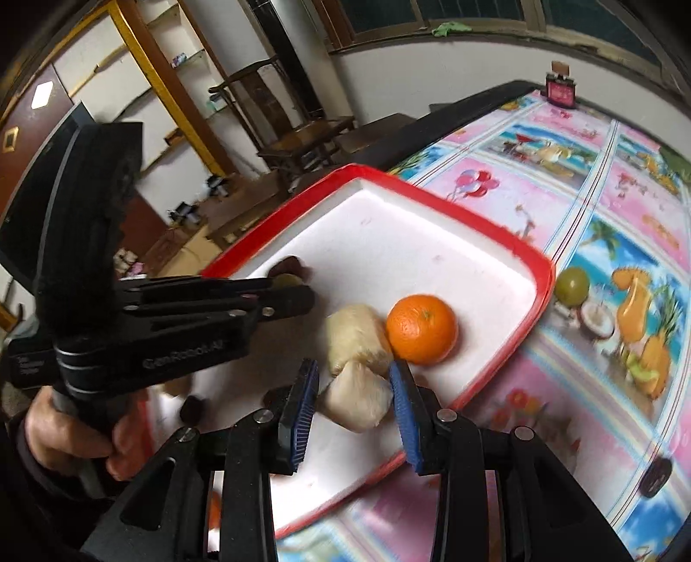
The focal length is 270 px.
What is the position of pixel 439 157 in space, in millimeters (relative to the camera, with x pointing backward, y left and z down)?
(-251, -94, -153)

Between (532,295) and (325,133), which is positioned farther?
(325,133)

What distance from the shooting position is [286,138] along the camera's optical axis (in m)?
1.30

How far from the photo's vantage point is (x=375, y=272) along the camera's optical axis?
186 mm

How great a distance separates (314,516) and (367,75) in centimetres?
198.1

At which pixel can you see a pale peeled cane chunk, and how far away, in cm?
[356,400], 10.4 cm

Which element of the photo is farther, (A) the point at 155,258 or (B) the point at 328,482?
(A) the point at 155,258

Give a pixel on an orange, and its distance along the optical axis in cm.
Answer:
(421, 329), 12.2 cm

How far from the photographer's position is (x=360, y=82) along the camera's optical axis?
1388 mm

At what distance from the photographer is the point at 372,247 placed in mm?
200

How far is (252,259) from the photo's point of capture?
23.0 cm

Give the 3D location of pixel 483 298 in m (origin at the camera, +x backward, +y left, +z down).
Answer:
(-0.150, -0.080, 0.000)

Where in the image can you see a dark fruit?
(657, 476)

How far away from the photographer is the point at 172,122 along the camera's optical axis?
1.17 metres

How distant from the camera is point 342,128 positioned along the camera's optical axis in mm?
1175

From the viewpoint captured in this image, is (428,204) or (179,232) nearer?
(428,204)

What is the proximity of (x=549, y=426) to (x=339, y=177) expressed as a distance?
25.6 cm

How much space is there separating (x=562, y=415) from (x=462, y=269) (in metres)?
0.11

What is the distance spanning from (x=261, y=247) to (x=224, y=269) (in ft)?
0.13

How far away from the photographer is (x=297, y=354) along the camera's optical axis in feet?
0.56
